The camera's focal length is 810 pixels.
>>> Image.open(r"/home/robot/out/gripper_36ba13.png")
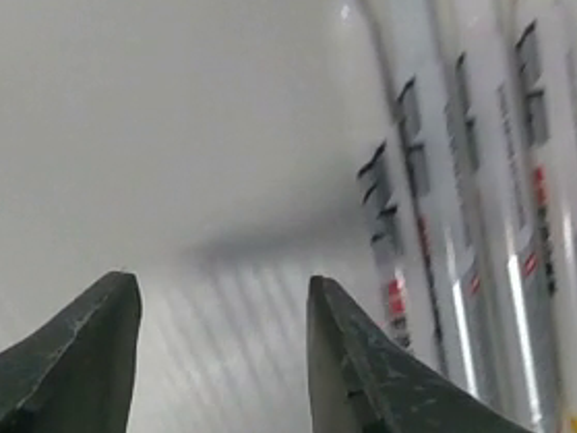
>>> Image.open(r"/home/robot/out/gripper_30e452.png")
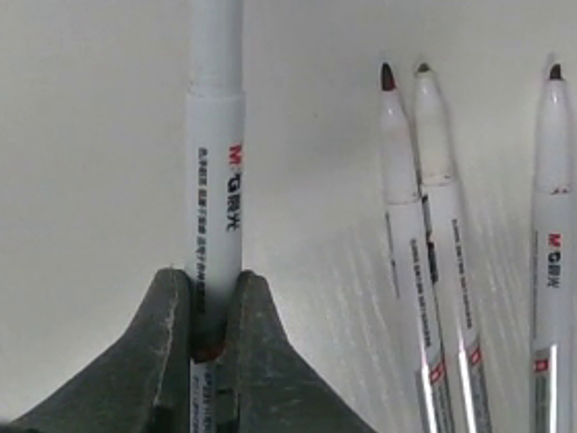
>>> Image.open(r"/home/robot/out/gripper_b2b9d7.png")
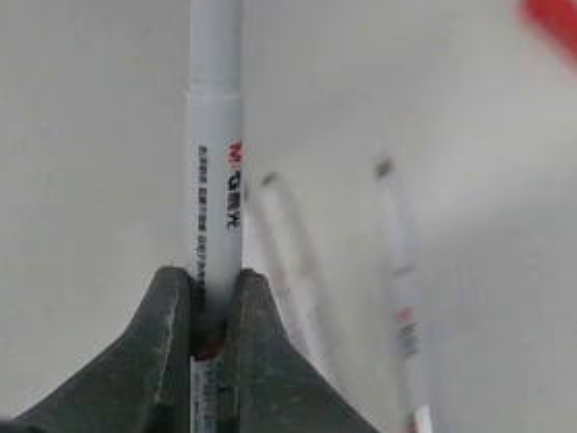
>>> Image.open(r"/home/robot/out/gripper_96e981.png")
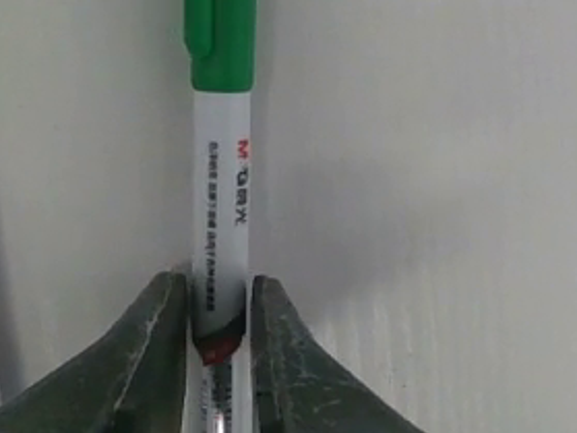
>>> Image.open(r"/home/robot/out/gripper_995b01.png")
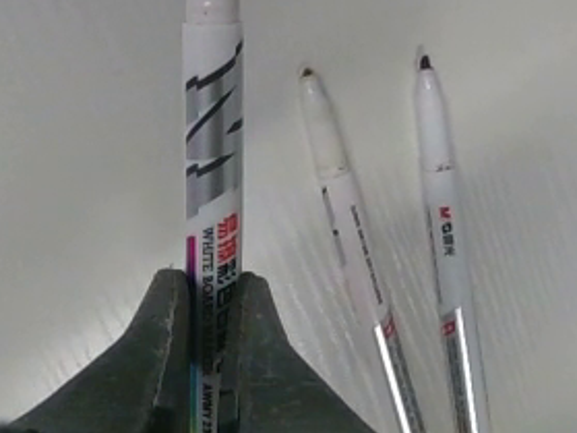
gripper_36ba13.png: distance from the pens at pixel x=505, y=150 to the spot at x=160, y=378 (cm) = 8.9
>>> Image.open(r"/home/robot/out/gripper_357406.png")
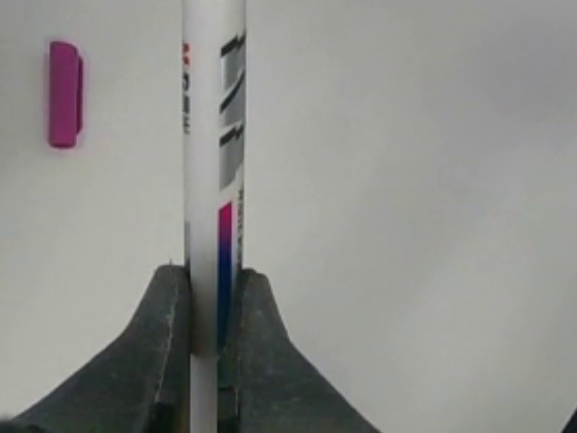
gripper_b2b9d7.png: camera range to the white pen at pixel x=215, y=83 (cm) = 12.9
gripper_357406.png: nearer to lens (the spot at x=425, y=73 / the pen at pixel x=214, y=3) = pen at pixel x=214, y=3
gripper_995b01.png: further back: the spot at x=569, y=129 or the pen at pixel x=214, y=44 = spot at x=569, y=129
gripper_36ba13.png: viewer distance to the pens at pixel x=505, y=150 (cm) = 16.3
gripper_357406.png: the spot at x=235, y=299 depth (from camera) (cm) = 12.7
